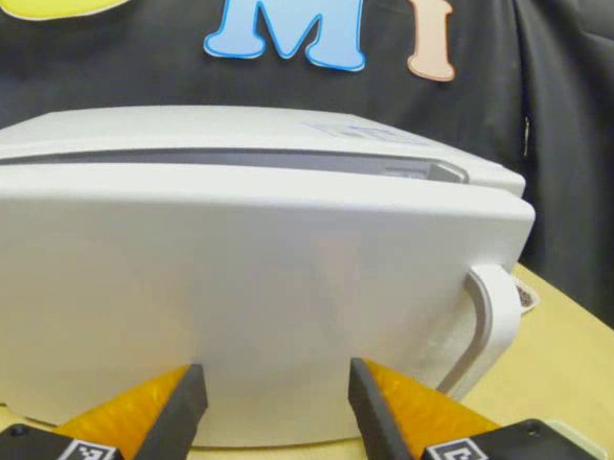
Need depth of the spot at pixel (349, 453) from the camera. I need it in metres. 0.246
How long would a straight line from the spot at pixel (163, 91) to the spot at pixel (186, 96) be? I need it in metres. 0.046
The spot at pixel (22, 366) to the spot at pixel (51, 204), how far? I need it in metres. 0.143
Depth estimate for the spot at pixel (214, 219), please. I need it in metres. 0.117
